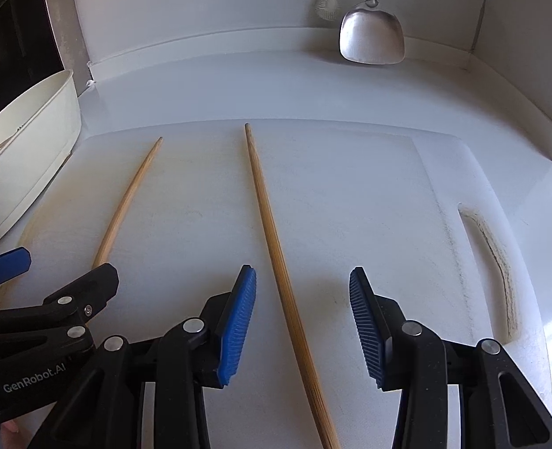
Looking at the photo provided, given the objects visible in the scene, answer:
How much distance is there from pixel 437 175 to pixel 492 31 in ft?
1.277

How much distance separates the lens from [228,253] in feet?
0.472

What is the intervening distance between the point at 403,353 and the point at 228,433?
81 millimetres

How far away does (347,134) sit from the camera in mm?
203

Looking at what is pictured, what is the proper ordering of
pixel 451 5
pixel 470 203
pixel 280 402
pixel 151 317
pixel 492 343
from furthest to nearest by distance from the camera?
pixel 451 5
pixel 470 203
pixel 151 317
pixel 280 402
pixel 492 343

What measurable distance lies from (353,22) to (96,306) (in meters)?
0.402

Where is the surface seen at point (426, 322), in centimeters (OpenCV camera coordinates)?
(7.2, 4.9, 11.2)

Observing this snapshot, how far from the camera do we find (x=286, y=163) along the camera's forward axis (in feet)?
0.606

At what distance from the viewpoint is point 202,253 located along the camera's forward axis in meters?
0.145

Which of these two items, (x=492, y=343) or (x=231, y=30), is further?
(x=231, y=30)

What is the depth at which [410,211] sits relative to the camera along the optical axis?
15.4 centimetres

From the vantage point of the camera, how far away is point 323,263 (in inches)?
5.40

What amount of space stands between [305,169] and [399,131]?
98mm

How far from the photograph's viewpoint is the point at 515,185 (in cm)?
17.7

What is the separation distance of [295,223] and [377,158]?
8.5cm

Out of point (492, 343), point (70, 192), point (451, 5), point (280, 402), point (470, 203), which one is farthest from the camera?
point (451, 5)

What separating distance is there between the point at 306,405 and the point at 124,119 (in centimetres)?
32.9

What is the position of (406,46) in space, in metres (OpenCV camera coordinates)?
(0.216, -0.303, 0.351)

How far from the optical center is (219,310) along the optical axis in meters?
0.088

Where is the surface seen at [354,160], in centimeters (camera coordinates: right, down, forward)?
(5.5, -4.5, 18.4)

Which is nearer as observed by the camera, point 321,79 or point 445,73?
point 321,79

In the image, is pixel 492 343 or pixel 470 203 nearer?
pixel 492 343

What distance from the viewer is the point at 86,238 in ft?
0.512
